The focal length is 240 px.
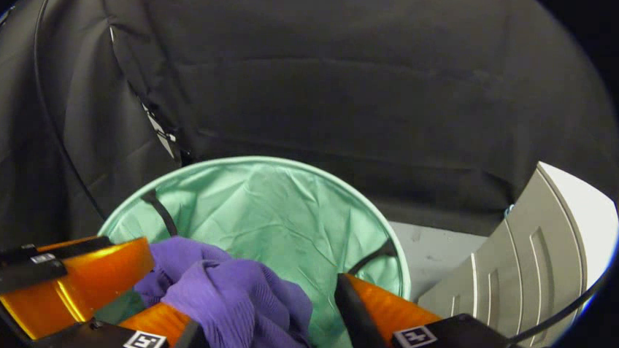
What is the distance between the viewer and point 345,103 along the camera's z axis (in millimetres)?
680

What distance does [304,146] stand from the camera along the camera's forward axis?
78.9cm

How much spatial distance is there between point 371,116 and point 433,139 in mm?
224

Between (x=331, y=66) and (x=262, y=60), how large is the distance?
212 millimetres

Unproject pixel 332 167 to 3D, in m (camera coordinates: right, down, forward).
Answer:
(0.081, -0.026, 0.817)

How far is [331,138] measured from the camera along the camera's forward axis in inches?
29.74

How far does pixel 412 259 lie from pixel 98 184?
4.035 ft

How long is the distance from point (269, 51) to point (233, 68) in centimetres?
13.8

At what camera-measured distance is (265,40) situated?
596 mm

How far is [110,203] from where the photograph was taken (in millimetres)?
617

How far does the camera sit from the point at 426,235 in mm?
871

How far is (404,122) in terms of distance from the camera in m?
0.674

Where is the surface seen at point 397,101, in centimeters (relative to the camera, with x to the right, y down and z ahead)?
(27.1, -24.6, 64.3)

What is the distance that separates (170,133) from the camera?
0.748 metres

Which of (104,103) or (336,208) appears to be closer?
(336,208)

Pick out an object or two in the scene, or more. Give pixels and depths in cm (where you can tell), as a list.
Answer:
- white ribbed panel [525,260]
- hamper [272,162]: 36.6 cm

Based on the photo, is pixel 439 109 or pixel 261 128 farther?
pixel 261 128

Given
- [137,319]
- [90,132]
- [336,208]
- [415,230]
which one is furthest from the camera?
[415,230]
